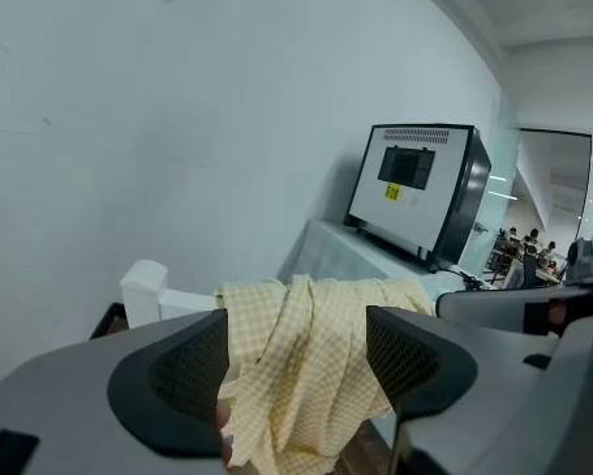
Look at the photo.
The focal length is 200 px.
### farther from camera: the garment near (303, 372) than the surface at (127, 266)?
No

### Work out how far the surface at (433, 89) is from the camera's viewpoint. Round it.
34 inches

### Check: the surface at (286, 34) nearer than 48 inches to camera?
Yes

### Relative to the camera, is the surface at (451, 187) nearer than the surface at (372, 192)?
Yes

